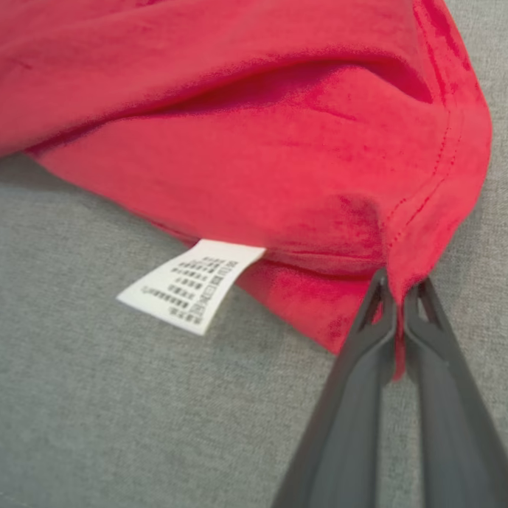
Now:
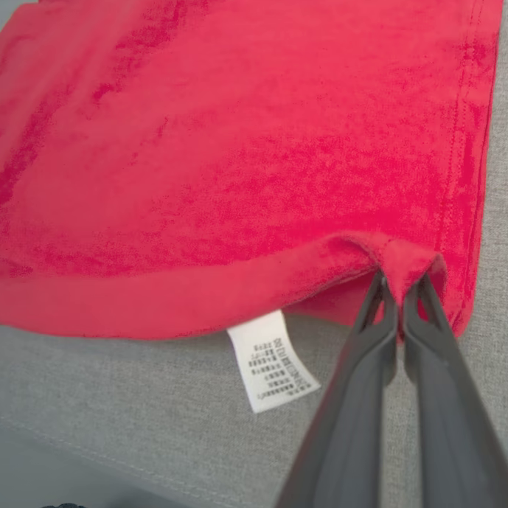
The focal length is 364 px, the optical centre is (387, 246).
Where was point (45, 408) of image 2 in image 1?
out of view
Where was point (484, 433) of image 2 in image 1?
on the gripper
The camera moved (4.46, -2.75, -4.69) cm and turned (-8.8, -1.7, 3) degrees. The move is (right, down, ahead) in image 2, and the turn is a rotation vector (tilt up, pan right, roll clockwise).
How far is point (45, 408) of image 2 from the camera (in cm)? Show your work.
Same point in image 1: out of view, so can't triangulate
Depth by eye ≈ 19.9 cm
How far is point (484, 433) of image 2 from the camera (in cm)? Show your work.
Same point in image 1: it moves with the camera, so can't triangulate
Depth by eye ≈ 5.8 cm
